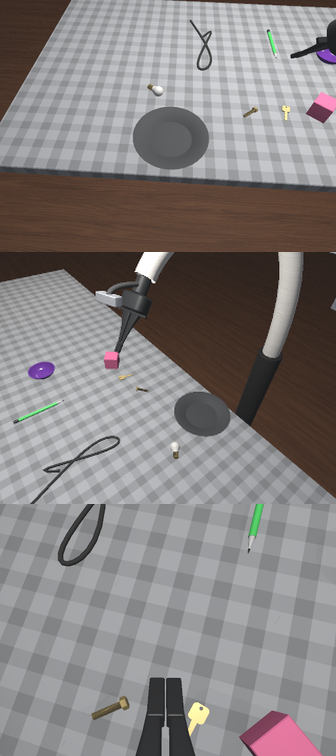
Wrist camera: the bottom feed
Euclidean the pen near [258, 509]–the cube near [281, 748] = 26.2 centimetres.
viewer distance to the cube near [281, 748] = 21.9 centimetres.
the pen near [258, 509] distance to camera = 30.9 centimetres.
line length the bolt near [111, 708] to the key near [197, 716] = 9.0 centimetres.
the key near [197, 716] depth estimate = 26.7 centimetres.
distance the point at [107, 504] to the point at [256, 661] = 27.4 centimetres.
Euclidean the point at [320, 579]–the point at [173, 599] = 17.0 centimetres.
